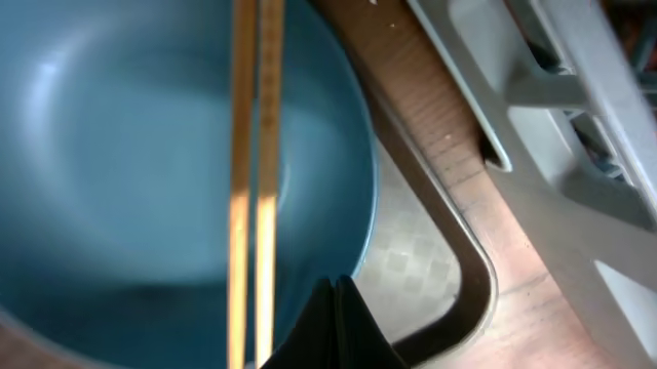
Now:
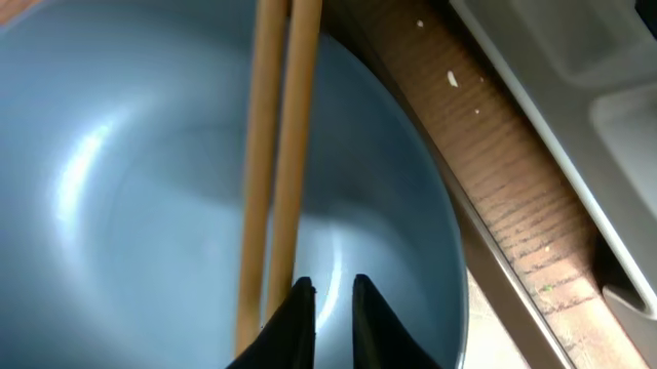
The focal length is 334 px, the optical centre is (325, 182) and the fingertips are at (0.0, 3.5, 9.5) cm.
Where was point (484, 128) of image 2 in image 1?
[399, 40]
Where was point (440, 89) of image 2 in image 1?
[363, 7]
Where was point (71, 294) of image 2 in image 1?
[52, 212]
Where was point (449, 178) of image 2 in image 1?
[371, 86]
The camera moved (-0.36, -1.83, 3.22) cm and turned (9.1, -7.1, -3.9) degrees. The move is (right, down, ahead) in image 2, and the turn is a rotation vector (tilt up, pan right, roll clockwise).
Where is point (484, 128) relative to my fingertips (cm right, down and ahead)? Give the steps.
Match in image 1: (399, 40)
Lens distortion: small
Corrected for the turn = (399, 40) rotated by (-9.1, 7.1, 3.9) degrees = (447, 102)
Shift in x = 447 − 484 = -37 px
Pixels from centre = 447 − 325 = 122 px
Depth = (focal length × move right − pixels from centre × move ahead) / shift = (334 × (-0.36) − 122 × 3.22) / (-37) = (-120.24 − 392.84) / (-37) = -513.08 / (-37) = 13.9 cm
Right of the camera = (x − centre x) × depth / focal length = (484 − 325) × 13.9 / 334 = 6.6 cm
Down from the camera = (y − centre y) × depth / focal length = (128 − 182) × 13.9 / 334 = -2.2 cm
Offset = (right, down, depth) − fingertips = (6.6, -2.2, 13.9) − (0.0, 3.5, 9.5) = (6.6, -5.7, 4.4) cm
Would the fingertips close on that exact spot? no
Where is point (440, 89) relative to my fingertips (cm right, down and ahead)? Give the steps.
Match in image 1: (363, 7)
Lens distortion: small
Corrected for the turn = (363, 7) rotated by (-9.1, 7.1, 3.9) degrees = (411, 71)
Shift in x = 411 − 440 = -29 px
Pixels from centre = 411 − 325 = 86 px
Depth = (focal length × move right − pixels from centre × move ahead) / shift = (334 × (-0.36) − 86 × 3.22) / (-29) = (-120.24 − 276.92) / (-29) = -397.16 / (-29) = 13.7 cm
Right of the camera = (x − centre x) × depth / focal length = (440 − 325) × 13.7 / 334 = 4.7 cm
Down from the camera = (y − centre y) × depth / focal length = (89 − 182) × 13.7 / 334 = -3.8 cm
Offset = (right, down, depth) − fingertips = (4.7, -3.8, 13.7) − (0.0, 3.5, 9.5) = (4.7, -7.3, 4.2) cm
Would the fingertips close on that exact spot? no
